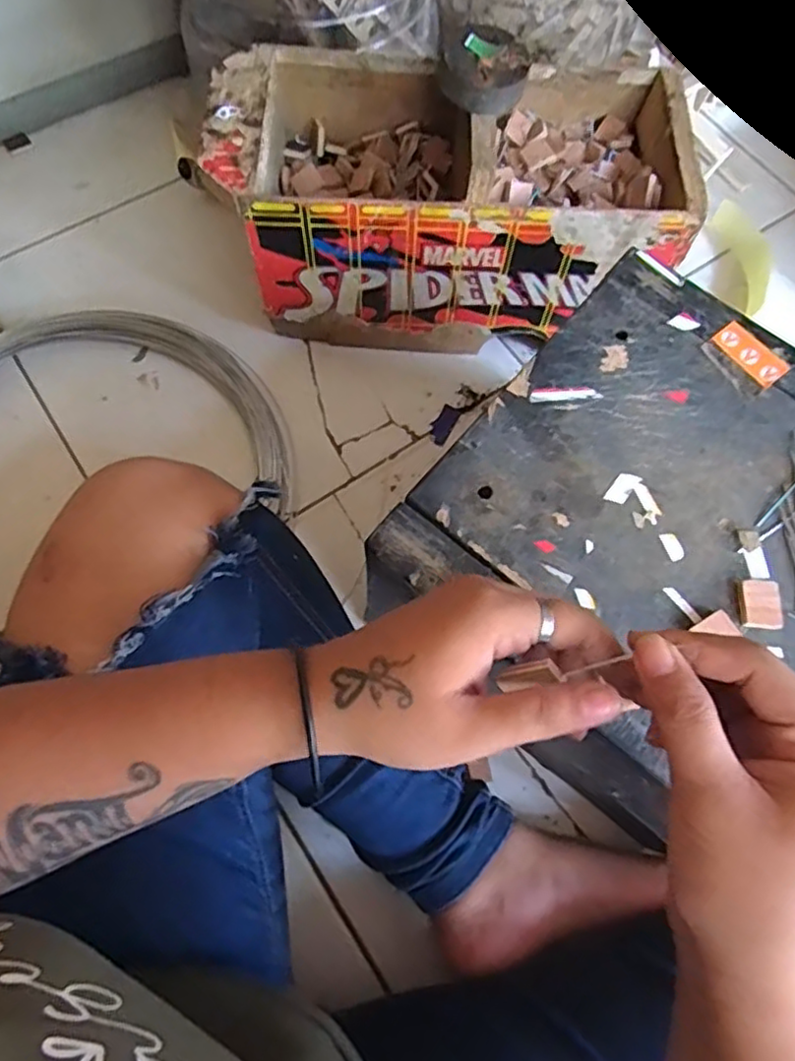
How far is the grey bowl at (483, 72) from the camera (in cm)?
45.7
